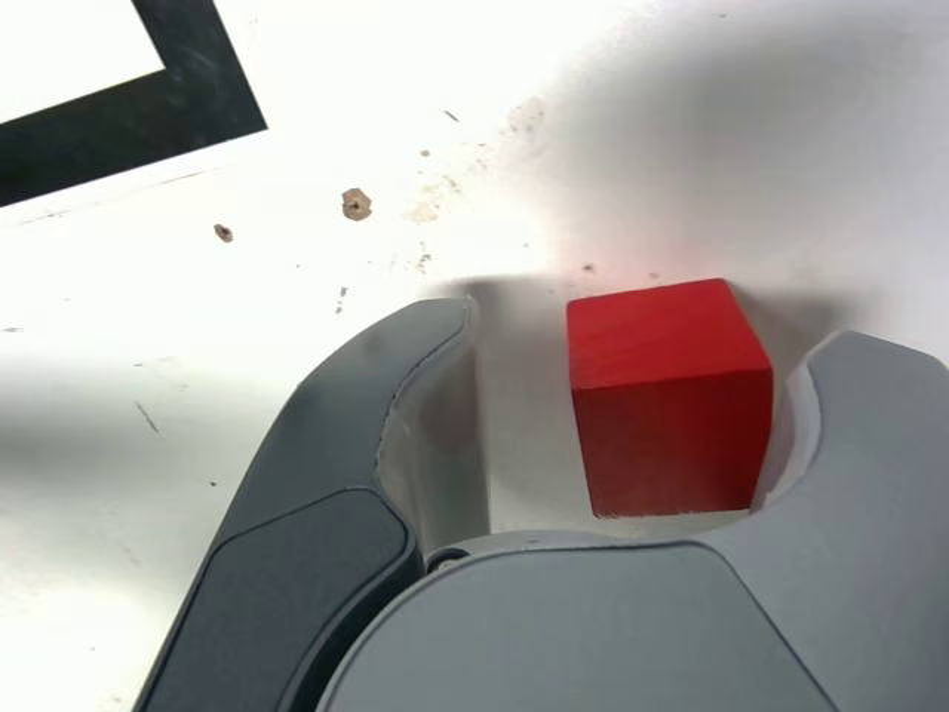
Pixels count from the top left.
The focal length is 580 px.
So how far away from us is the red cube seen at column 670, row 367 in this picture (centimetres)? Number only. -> 11.4
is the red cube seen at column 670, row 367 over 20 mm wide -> yes
